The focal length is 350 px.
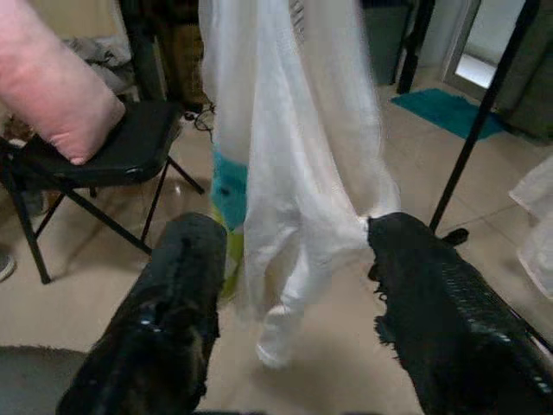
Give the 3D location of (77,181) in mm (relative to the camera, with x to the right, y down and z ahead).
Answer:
(-462, -56, 804)

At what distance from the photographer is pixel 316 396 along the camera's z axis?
31.12 inches

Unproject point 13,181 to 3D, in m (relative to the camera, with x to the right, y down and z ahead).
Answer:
(-0.593, -0.052, 0.781)

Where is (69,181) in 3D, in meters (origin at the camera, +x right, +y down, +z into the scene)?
(-0.480, -0.056, 0.803)

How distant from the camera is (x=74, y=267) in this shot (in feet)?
3.490

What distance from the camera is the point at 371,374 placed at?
810mm

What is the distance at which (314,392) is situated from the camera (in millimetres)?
796

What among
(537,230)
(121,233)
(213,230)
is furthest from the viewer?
(121,233)

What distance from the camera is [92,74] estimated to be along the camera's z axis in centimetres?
82.3

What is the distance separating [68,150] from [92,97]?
0.135m

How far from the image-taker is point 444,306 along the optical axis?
2.48 inches

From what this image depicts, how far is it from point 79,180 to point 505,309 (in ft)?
2.941

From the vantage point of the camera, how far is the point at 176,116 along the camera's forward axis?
97.9 centimetres

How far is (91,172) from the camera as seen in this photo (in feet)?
2.608

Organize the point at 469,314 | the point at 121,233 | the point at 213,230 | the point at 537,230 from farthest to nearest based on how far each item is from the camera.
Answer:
1. the point at 121,233
2. the point at 537,230
3. the point at 213,230
4. the point at 469,314

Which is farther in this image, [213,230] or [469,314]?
[213,230]

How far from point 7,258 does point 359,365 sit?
1095 millimetres

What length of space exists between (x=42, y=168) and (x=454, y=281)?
0.897 meters

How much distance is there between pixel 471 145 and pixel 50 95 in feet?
3.083

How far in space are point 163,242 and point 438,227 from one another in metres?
1.143

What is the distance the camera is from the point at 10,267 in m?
1.060

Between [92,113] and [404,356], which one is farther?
[92,113]

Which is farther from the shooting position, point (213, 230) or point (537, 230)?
point (537, 230)
